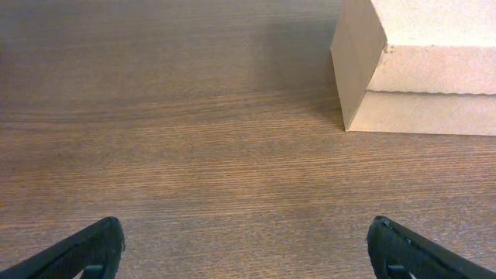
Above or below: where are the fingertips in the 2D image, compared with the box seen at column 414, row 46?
below
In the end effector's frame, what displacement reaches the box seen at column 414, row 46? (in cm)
right by 10.8 / up by 5.6 / forward by 10.2
